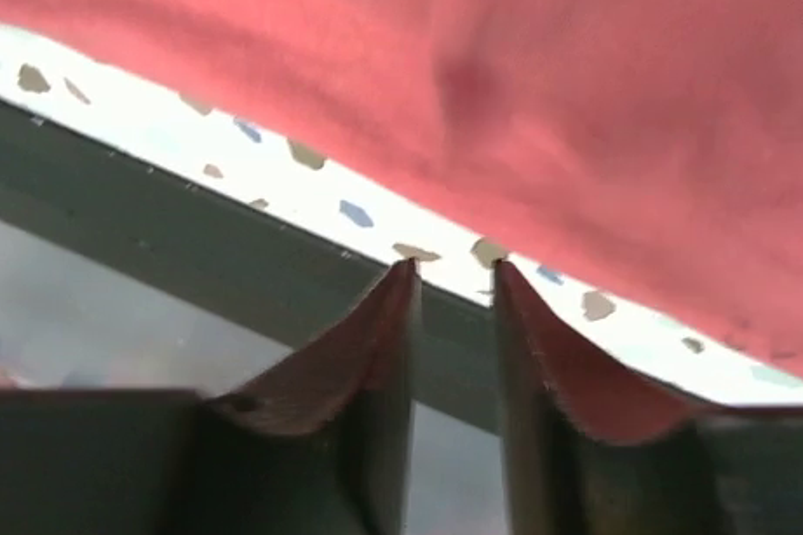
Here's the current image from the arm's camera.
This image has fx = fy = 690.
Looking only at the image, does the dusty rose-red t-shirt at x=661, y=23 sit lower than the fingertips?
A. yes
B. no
B
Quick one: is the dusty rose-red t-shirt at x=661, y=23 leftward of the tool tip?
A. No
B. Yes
A
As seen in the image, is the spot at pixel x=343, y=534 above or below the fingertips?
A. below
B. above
A
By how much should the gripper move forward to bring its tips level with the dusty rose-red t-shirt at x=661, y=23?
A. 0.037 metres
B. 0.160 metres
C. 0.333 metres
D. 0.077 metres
A
